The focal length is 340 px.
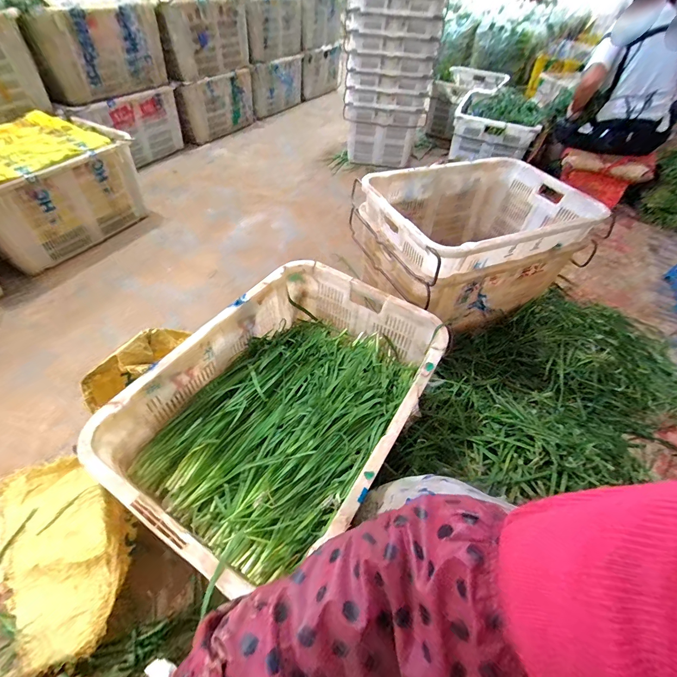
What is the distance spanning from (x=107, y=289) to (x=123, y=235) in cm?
31.4

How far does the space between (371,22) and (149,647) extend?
2.144 m

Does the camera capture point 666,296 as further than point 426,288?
Yes

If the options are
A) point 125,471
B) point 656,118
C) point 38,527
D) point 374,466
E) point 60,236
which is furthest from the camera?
point 656,118

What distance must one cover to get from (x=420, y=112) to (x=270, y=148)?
956 mm

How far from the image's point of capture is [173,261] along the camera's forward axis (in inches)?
52.88

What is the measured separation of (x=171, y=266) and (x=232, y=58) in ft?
4.468

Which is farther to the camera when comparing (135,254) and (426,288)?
(135,254)

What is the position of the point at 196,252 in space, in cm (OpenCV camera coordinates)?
(-56.4, -34.0, 136.4)

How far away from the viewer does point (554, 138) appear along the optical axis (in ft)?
5.650

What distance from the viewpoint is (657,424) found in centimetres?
97.8

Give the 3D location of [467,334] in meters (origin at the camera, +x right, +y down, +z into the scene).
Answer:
(0.417, -0.013, 1.109)

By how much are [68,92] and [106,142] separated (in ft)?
1.317

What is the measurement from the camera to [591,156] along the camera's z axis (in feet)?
4.951

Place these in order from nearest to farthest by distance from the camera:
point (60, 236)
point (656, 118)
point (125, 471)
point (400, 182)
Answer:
point (125, 471), point (400, 182), point (60, 236), point (656, 118)

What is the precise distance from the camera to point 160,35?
4.999 feet

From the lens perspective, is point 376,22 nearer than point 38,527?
No

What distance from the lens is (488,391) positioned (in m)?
0.961

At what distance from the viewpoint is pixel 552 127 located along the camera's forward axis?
1.650m

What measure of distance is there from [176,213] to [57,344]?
0.714 m

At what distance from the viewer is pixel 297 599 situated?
0.809 feet

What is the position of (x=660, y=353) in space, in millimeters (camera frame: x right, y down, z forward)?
(1071, 52, 1142)

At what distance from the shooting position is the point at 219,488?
2.201 feet
